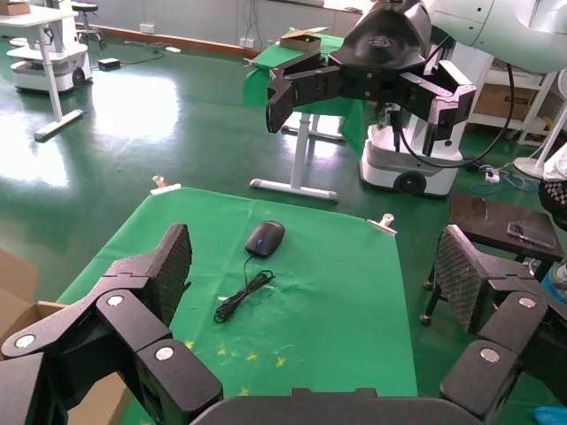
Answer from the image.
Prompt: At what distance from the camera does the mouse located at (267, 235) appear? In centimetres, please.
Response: 80.0 centimetres

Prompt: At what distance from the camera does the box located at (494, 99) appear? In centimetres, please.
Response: 302.7 centimetres

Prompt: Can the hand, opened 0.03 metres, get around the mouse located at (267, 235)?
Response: No

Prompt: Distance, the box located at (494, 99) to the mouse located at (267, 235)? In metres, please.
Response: 2.942 metres

